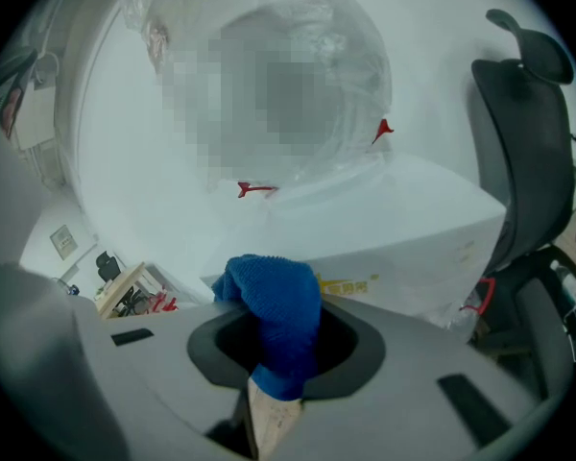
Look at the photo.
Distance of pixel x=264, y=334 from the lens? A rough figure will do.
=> 7 centimetres
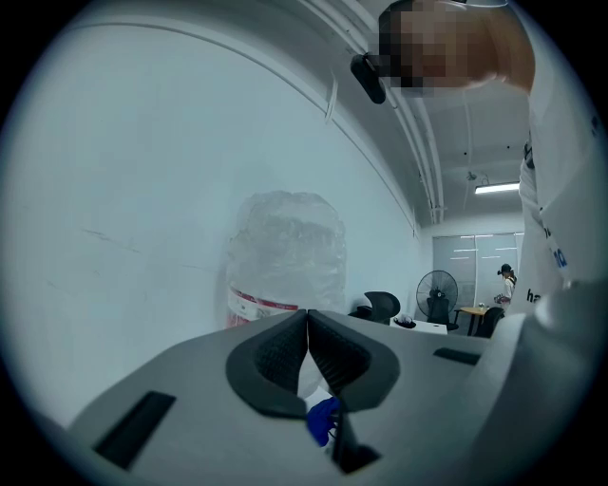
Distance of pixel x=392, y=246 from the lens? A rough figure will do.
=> 130 centimetres
